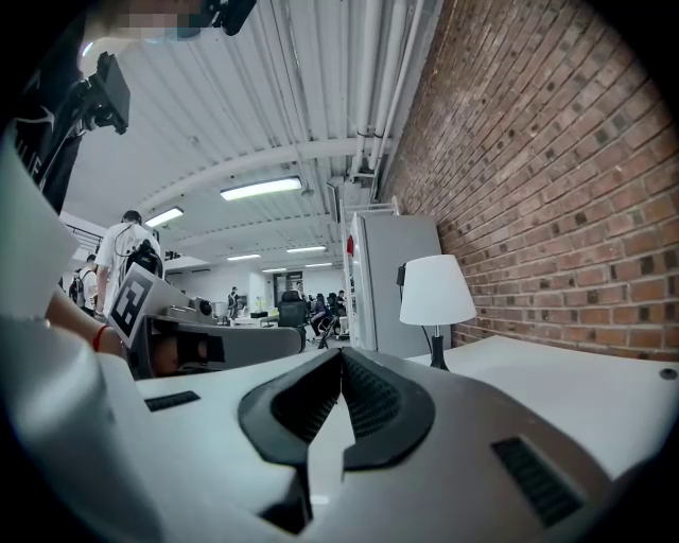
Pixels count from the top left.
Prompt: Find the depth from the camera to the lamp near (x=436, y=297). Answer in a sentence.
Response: The depth is 0.4 metres.

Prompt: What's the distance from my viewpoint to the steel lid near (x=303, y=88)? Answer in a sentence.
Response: This image doesn't seem to have a steel lid in it.

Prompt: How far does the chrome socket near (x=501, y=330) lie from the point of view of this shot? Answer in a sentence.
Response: This image doesn't seem to have a chrome socket in it.

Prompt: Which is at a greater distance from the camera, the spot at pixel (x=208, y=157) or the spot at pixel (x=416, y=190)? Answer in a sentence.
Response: That's the spot at pixel (x=208, y=157).

